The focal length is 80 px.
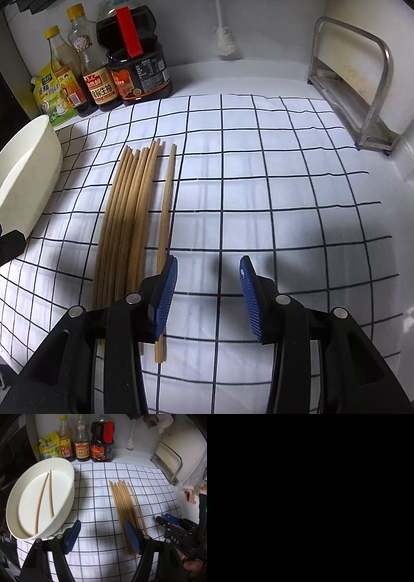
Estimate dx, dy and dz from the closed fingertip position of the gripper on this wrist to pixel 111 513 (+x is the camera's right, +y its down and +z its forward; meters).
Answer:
(0.023, 0.001, 0.088)

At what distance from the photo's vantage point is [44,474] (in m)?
0.250

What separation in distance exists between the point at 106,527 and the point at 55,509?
0.145 m

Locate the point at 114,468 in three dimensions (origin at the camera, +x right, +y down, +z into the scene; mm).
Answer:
(45, -132, 297)

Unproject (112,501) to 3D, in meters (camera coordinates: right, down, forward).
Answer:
(0.027, 0.002, 0.237)

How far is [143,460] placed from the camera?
39.2 centimetres

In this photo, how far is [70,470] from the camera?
0.209 metres

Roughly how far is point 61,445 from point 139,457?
439 millimetres

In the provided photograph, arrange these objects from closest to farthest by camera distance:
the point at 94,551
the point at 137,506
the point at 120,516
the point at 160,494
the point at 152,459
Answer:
the point at 94,551 → the point at 120,516 → the point at 137,506 → the point at 160,494 → the point at 152,459

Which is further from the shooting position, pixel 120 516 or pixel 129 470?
pixel 129 470

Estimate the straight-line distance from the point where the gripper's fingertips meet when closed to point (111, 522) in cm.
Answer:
8.2

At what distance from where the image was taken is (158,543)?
6.3 centimetres

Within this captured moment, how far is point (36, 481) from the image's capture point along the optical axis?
0.232m

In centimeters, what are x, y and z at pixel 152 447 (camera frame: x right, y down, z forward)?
(31.0, -33.3, 34.0)

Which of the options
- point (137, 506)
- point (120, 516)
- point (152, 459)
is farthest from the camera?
point (152, 459)

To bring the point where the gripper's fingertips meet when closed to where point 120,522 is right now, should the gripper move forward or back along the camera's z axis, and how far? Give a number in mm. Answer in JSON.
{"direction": "forward", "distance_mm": 74}

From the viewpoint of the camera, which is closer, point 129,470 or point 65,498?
point 65,498

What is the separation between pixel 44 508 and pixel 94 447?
0.286 meters

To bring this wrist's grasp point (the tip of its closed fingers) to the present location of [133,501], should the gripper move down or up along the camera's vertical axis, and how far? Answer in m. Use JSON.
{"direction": "up", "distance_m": 0.032}

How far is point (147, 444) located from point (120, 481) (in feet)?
1.093

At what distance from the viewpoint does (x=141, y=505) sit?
239 millimetres

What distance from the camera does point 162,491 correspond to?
26.9 cm

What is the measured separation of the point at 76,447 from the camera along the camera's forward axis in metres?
0.270

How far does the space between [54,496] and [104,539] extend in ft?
0.617

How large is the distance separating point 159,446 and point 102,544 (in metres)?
0.560

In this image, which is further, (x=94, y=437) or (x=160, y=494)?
(x=160, y=494)

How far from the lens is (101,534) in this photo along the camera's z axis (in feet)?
0.616
